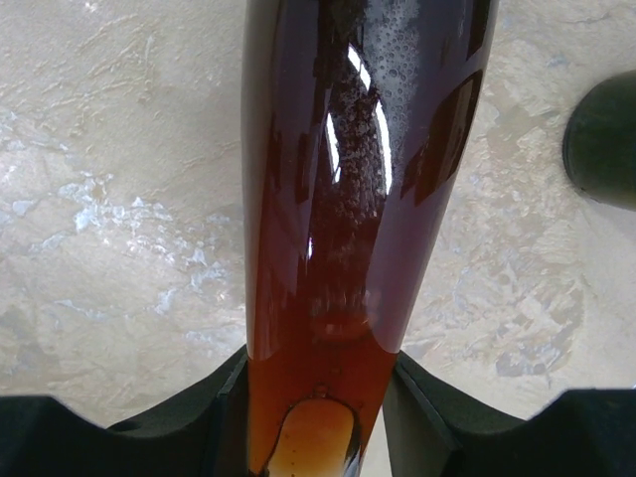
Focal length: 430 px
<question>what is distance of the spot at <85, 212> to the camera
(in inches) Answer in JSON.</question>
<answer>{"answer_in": 8.1}</answer>
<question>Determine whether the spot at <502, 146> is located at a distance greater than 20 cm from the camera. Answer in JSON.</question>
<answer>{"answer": true}</answer>
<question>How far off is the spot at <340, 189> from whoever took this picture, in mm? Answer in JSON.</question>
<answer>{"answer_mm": 86}</answer>
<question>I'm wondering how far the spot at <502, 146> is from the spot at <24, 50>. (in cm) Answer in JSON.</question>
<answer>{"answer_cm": 23.3}</answer>
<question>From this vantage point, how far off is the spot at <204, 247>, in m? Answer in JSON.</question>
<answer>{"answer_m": 0.221}</answer>
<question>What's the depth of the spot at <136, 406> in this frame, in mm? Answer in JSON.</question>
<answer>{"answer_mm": 239}</answer>
